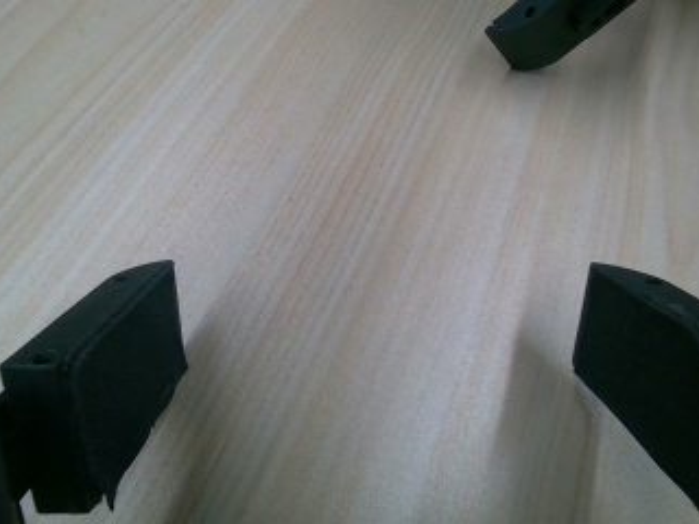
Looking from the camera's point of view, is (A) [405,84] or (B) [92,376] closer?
(B) [92,376]

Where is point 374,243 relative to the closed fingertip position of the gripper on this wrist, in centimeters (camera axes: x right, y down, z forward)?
(-0.1, -1.2, 0.3)

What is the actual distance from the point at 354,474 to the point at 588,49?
0.149m

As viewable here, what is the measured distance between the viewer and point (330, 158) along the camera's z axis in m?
0.128

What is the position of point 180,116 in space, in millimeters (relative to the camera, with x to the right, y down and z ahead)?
(-47, -41, 131)

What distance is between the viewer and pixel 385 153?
0.130m

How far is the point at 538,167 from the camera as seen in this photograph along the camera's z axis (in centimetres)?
13.2

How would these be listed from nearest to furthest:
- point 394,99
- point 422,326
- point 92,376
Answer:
point 92,376, point 422,326, point 394,99

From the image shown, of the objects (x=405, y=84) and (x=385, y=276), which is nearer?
(x=385, y=276)

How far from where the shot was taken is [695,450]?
0.068m

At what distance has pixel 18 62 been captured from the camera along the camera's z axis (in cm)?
13.7

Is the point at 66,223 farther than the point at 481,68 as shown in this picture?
No

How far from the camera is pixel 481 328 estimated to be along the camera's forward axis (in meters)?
0.109

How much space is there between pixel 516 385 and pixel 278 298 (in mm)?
56

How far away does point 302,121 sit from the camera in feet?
0.439

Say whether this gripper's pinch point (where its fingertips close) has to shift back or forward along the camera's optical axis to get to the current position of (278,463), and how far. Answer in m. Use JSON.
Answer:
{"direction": "back", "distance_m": 0.021}

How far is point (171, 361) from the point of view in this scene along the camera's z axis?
8.5 centimetres

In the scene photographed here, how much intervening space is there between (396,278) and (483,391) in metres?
0.032

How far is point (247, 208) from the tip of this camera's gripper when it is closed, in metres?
0.039

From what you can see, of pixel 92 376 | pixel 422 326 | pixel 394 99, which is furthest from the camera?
pixel 394 99

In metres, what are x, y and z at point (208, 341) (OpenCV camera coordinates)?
(-0.031, 0.017, 0.103)

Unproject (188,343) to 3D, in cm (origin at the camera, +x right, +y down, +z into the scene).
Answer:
(-3.5, 1.8, 10.2)

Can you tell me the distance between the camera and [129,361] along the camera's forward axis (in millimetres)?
70

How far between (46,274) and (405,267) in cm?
8.4

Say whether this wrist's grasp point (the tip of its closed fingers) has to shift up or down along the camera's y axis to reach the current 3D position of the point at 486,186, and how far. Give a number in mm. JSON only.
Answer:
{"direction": "up", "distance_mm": 28}

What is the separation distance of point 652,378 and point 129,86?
0.473ft

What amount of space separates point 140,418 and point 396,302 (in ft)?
0.194
